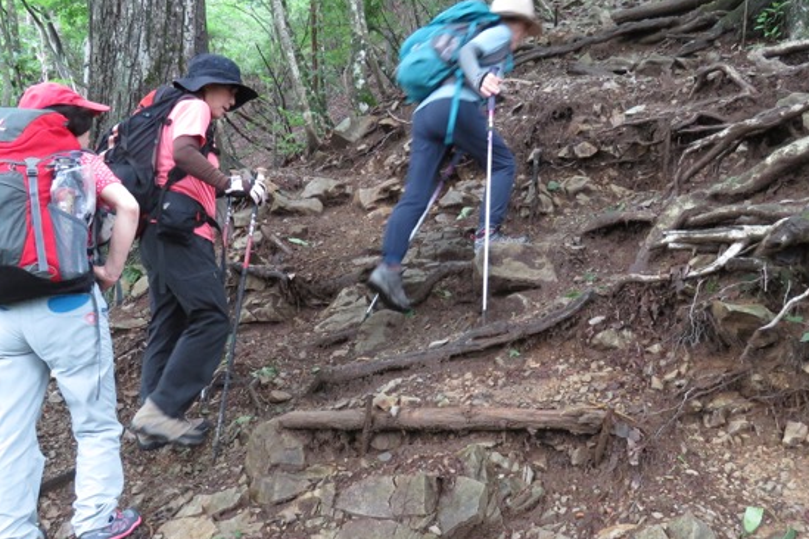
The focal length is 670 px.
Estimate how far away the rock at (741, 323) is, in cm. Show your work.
Edges: (709, 314), (774, 314)
Physical span ≈ 36.1 cm
Span in pixels = 774 − 709 = 65 px
Depth = focal length × physical span / span in pixels = 670 × 36.1 / 65 = 372.1 cm
